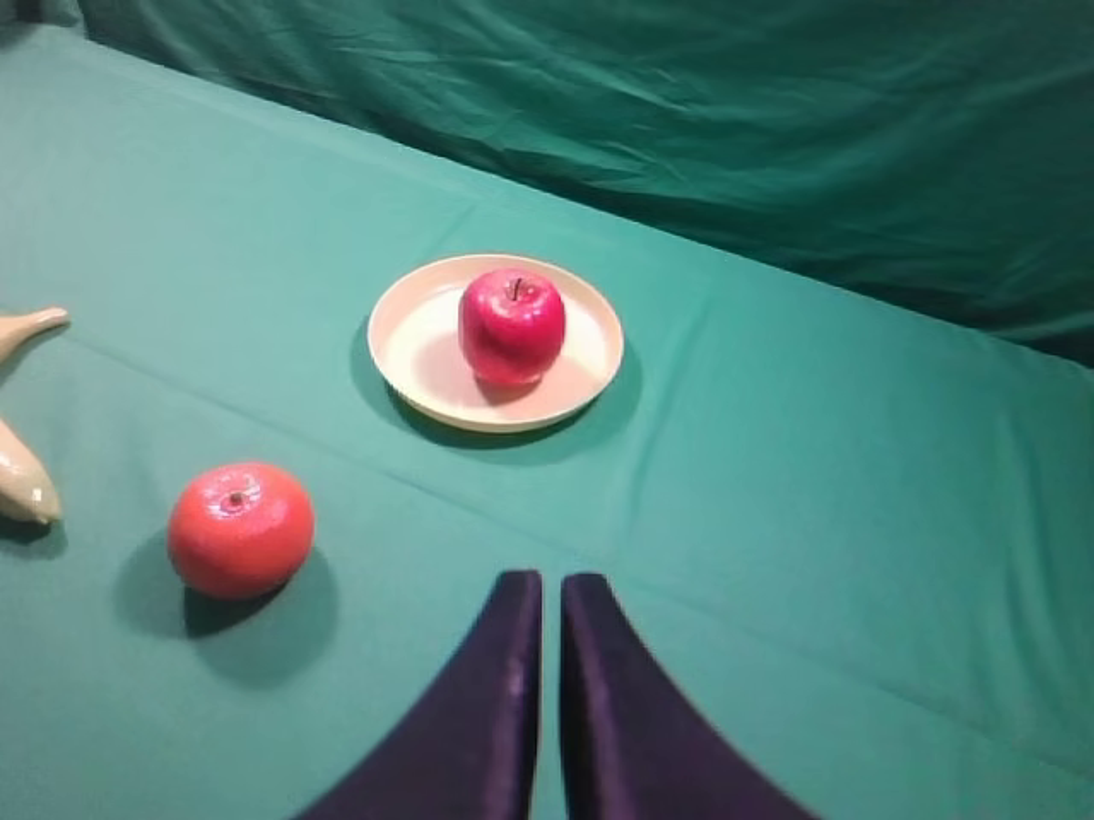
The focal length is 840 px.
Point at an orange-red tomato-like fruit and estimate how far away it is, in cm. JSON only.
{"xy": [238, 528], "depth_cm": 44.1}
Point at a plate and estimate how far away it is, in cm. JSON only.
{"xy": [412, 340], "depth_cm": 62.5}
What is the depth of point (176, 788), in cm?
40.3
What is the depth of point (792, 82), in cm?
67.1
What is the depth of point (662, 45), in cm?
69.4
